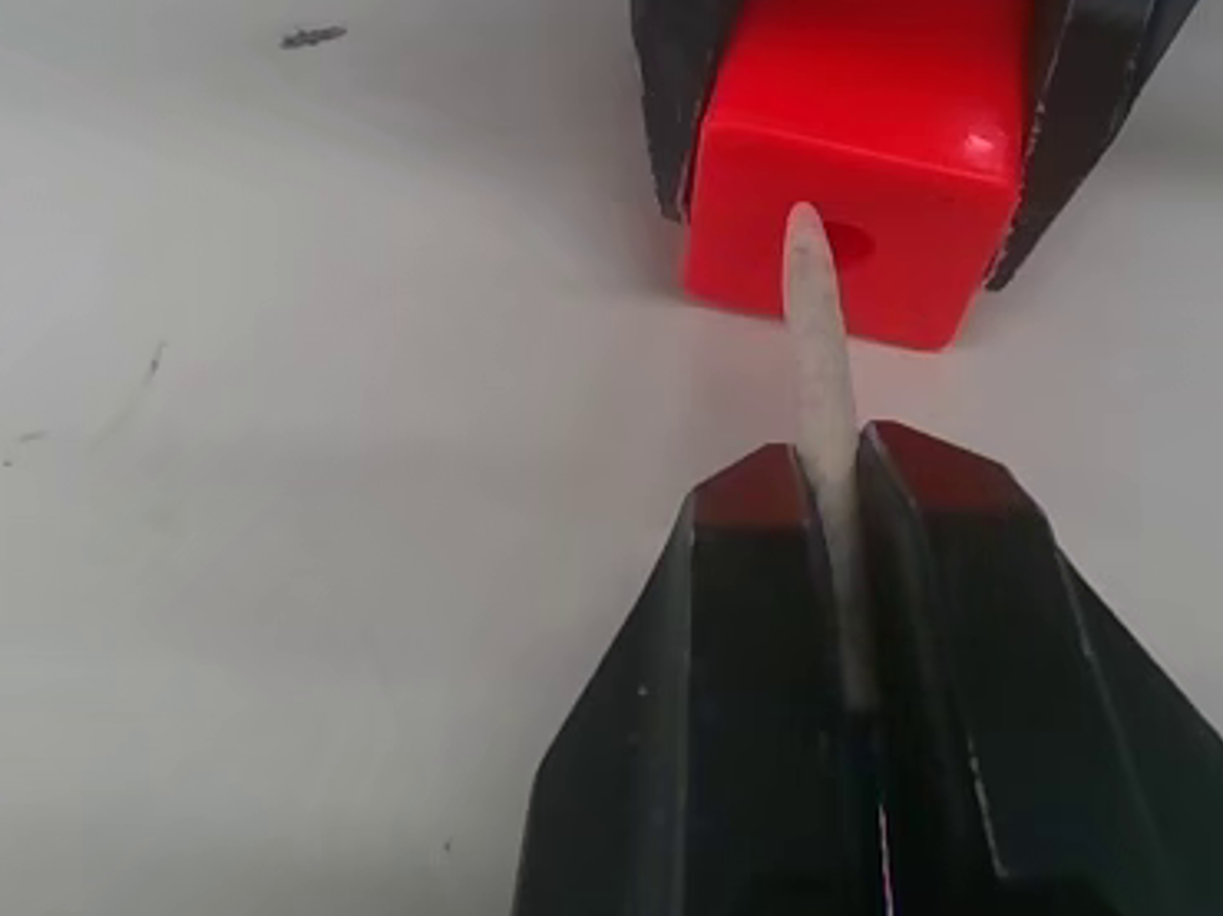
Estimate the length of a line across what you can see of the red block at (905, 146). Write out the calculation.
Actual size ≈ 2.8 cm
Edges: (708, 104), (1022, 171)
Size in pixels = √((1022 − 708)² + (171 − 104)²) = 321 px
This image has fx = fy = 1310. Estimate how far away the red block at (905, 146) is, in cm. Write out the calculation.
Depth = focal length × actual size / size in pixels = 1310 × 2.8 / 321 = 11.4 cm
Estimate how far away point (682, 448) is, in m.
0.128
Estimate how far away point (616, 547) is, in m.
0.122
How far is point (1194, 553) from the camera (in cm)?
12.4
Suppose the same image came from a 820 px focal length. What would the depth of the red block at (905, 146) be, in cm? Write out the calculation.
Depth = focal length × actual size / size in pixels = 820 × 2.8 / 321 = 7.2 cm
